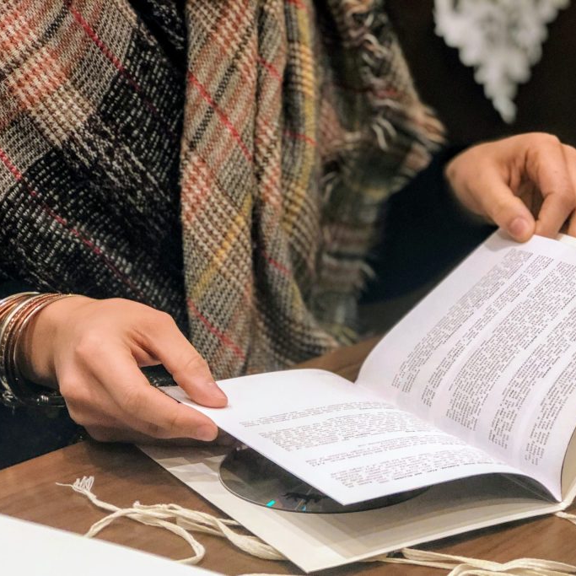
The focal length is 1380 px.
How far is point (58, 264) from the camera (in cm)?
82.9
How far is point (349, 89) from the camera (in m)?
1.024
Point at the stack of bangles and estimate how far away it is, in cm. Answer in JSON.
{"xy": [7, 352], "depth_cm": 73.9}
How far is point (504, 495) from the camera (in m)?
0.640
